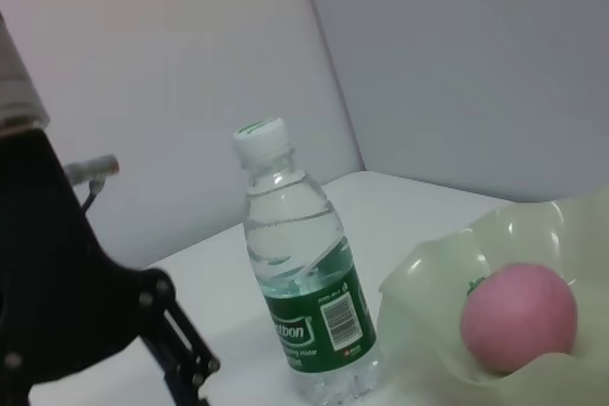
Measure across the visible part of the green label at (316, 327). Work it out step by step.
True span: about 5.6 cm
Edges: (280, 340), (367, 309)
Apparent span = sqrt((367 - 280)^2 + (340 - 309)^2) = 92 px
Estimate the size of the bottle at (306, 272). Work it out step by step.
True span: about 17.8 cm
Edges: (254, 125), (351, 399)
Apparent span = sqrt((351 - 254)^2 + (399 - 125)^2) = 291 px
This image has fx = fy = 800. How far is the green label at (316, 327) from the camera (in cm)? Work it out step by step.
Distance = focal length * true span / apparent span = 800 * 5.6 / 92 = 48.7 cm
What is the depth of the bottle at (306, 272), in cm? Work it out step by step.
Distance = focal length * true span / apparent span = 800 * 17.8 / 291 = 48.9 cm
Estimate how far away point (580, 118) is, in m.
0.611
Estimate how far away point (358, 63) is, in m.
0.849
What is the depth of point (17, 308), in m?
0.314
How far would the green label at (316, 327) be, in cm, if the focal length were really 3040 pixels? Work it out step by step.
Distance = focal length * true span / apparent span = 3040 * 5.6 / 92 = 185.0 cm
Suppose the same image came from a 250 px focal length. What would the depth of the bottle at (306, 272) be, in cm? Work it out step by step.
Distance = focal length * true span / apparent span = 250 * 17.8 / 291 = 15.3 cm
